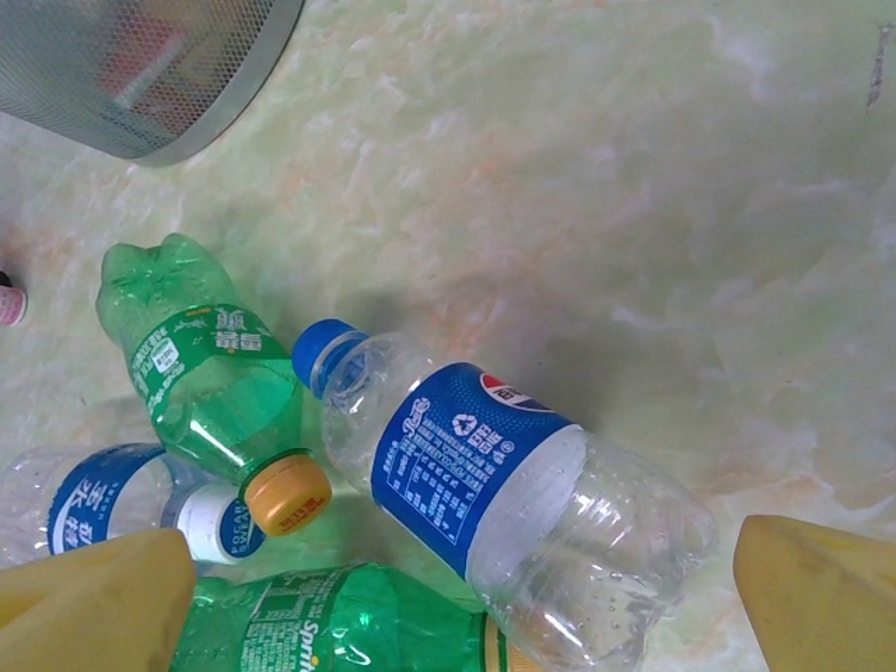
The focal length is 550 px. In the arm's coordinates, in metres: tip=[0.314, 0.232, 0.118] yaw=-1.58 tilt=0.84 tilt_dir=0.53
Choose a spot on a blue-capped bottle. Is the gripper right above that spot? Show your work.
Blue-capped bottle: at (476, 478)
Spot straight below the gripper: (561, 527)
Gap right in the picture ≈ -0.022 m
Gap up in the picture ≈ 0.013 m
Picture right, in the arm's axes = (cos(yaw), sin(yaw)) = (cos(-1.58), sin(-1.58)) = (-0.009, -1.000)
Picture up, in the arm's axes = (-sin(yaw), cos(yaw)) = (1.000, -0.009)
Move = gap right · picture right + gap up · picture up = -0.022 · (-0.009, -1.000) + 0.013 · (1.000, -0.009) = (0.013, 0.022) m
New position = tip + move = (0.314, 0.232) + (0.013, 0.022) = (0.327, 0.254) m
Length of the move = √(0.013² + 0.022²) = 0.026 m
Lined up (within 0.02 m)? 0.026 ≥ 0.02, so no
